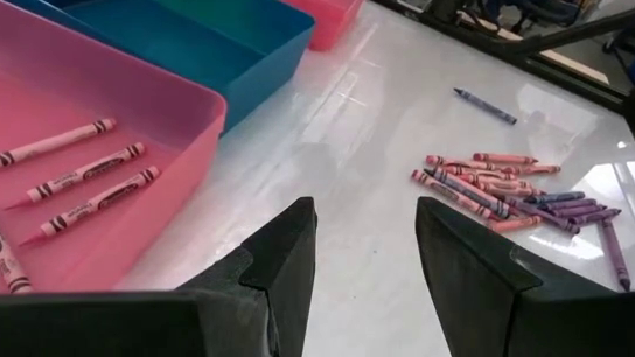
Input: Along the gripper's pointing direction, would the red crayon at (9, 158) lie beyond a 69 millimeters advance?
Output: Yes
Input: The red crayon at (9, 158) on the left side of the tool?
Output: Yes
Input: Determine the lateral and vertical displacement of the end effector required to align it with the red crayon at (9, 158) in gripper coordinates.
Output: Left by 224 millimeters, then down by 34 millimeters
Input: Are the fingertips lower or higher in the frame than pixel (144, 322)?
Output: Higher
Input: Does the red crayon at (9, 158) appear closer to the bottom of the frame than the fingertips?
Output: No
